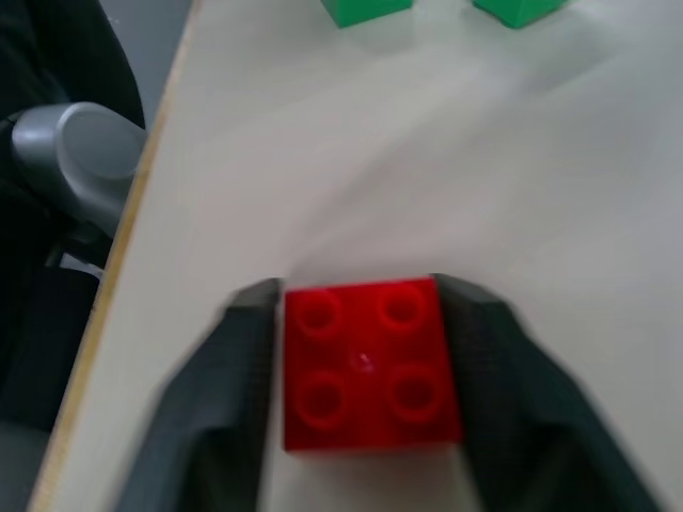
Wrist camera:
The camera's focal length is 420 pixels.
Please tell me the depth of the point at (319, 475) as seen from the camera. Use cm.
I'd say 8.5 centimeters.
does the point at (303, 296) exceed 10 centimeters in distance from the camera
No
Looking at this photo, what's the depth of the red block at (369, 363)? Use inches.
Close to 3.2 inches.
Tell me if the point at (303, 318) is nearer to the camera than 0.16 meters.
Yes
